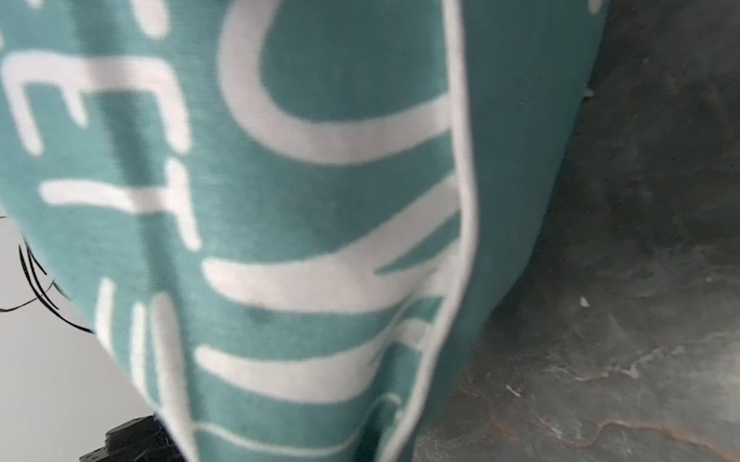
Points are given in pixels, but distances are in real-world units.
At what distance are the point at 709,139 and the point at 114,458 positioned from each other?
0.554ft

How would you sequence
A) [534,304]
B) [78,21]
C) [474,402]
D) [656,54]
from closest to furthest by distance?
[78,21] → [656,54] → [534,304] → [474,402]

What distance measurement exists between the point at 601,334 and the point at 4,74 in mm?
149

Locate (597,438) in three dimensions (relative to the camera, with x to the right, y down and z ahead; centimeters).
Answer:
(7.1, 6.0, 15.5)

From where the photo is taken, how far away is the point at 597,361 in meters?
0.150

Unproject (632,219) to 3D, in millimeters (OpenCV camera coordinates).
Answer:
(70, -3, 133)

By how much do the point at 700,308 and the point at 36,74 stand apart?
0.141m

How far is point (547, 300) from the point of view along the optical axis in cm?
16.2

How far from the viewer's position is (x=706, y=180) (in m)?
0.116

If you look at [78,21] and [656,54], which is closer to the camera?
[78,21]

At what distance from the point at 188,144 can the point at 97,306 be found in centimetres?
3.2

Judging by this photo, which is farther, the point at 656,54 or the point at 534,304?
the point at 534,304

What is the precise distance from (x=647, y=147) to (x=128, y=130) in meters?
0.119

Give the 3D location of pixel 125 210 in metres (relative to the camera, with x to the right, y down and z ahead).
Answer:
(-0.032, -0.003, 0.067)

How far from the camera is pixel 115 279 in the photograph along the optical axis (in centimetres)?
7.4

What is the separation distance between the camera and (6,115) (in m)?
0.064

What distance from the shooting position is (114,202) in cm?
6.7

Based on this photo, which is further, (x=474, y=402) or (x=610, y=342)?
(x=474, y=402)

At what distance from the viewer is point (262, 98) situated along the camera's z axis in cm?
6.0

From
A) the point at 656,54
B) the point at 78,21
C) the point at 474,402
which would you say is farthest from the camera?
the point at 474,402

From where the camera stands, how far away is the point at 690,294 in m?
0.124

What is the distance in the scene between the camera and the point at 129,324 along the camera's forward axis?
0.078 metres

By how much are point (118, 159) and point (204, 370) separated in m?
0.035
